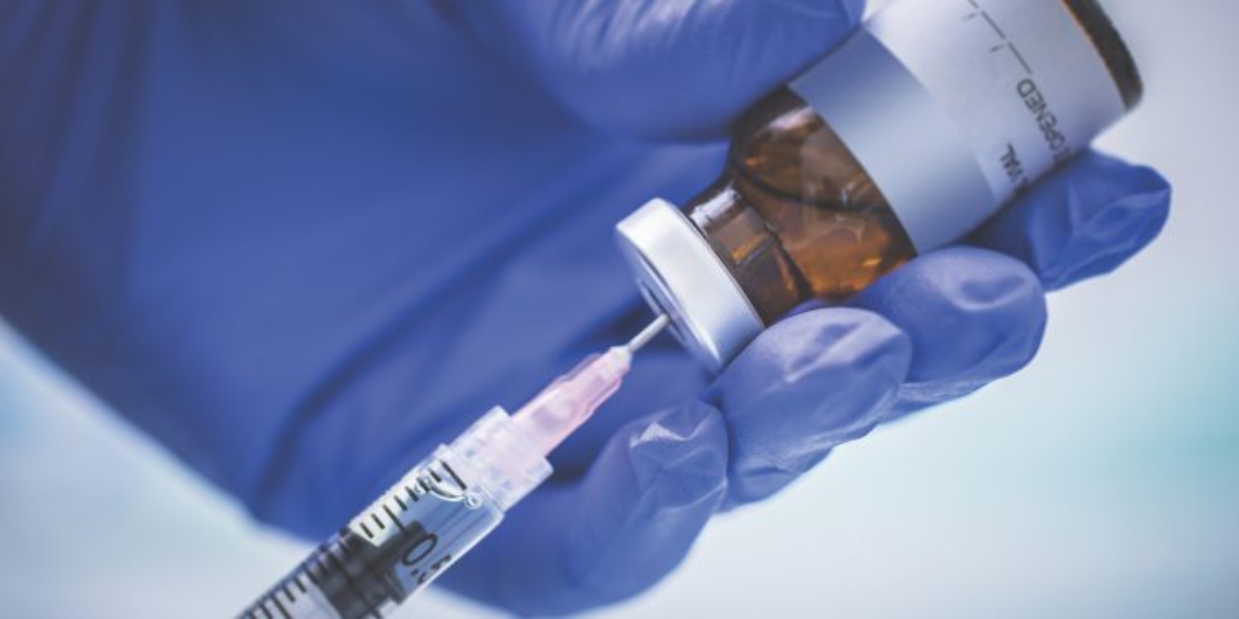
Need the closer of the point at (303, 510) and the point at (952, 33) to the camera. the point at (952, 33)
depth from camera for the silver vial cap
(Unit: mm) 125mm
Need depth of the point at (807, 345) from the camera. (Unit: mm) 121mm
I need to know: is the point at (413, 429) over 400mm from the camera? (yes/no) no
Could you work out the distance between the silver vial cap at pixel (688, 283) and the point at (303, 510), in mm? 86mm
